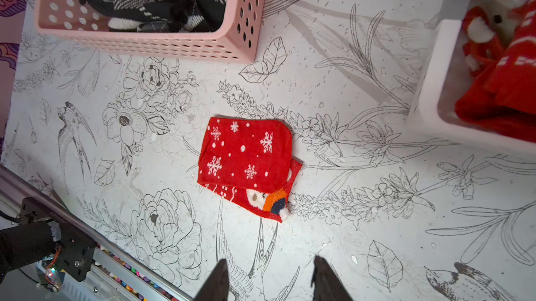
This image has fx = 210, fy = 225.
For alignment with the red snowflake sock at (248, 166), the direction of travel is left.
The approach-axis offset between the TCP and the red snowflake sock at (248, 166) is 6.1 inches.
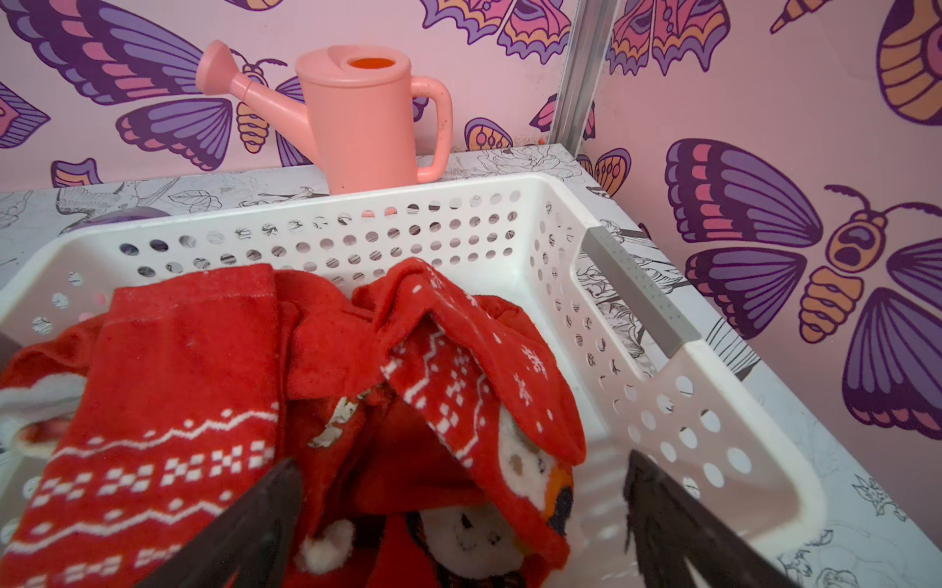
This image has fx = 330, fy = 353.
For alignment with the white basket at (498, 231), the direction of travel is right.
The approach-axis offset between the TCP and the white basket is 7.3 inches.
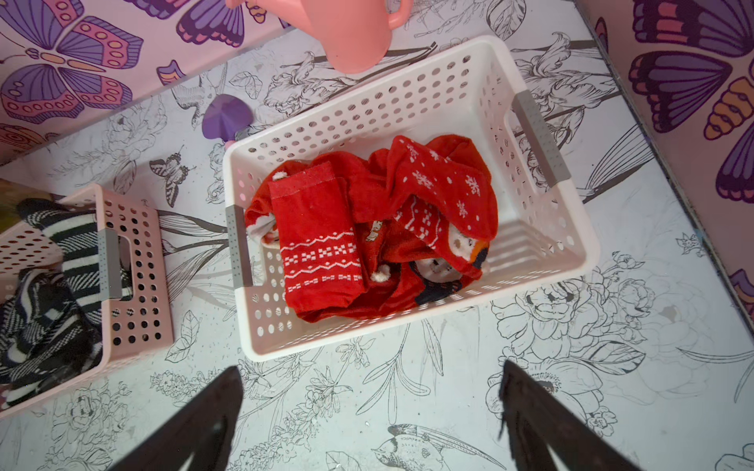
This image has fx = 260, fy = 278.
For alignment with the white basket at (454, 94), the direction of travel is right.
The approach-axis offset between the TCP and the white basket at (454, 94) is 10.4 inches.
